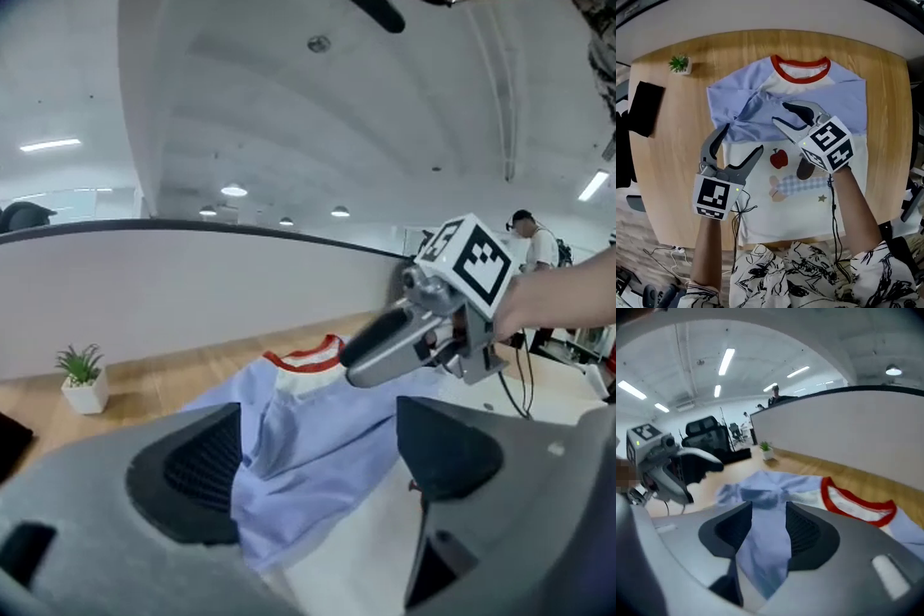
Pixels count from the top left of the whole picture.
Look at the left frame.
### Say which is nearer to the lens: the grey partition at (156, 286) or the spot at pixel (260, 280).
the grey partition at (156, 286)

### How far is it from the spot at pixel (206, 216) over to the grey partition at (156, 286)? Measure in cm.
648 centimetres

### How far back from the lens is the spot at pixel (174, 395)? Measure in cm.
23 centimetres

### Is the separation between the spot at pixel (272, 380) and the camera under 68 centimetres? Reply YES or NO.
YES

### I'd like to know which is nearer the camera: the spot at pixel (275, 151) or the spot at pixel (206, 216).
the spot at pixel (275, 151)

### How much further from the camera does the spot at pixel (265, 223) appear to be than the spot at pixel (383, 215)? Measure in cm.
116 centimetres

